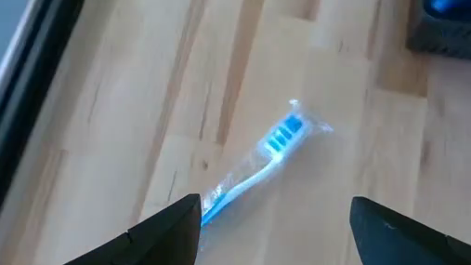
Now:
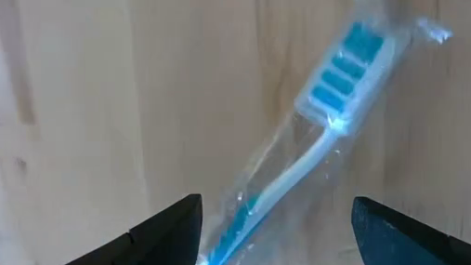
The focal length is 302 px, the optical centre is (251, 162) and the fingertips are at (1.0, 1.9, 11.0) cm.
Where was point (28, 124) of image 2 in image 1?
[219, 144]
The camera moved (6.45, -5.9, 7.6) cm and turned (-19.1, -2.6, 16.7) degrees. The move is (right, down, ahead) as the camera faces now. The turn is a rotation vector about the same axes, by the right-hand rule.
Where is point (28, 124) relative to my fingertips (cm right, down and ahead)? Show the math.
In image 1: (219, 144)
Lens distortion: small
Without the rotation = (219, 144) rotated by (19.1, 2.6, -16.7) degrees = (211, 48)
Parallax in x = 211 - 28 = 183 px
Pixels from centre = 211 - 251 = -40 px
Depth = (focal length · move right - pixels from centre · move ahead) / parallax = (302 · 6.45 - (-40) · 7.6) / 183 = (1947.9 - (-304)) / 183 = 2251.9 / 183 = 12.3 cm
Right of the camera = (x - centre x) · depth / focal length = (28 - 251) · 12.3 / 302 = -9.1 cm
Down from the camera = (y - centre y) · depth / focal length = (124 - 162) · 12.3 / 302 = -1.5 cm
Offset = (right, down, depth) - fingertips = (-9.1, -1.5, 12.3) - (1.0, 1.9, 11.0) = (-10.1, -3.4, 1.3) cm
Would closing now pinch that exact spot? no
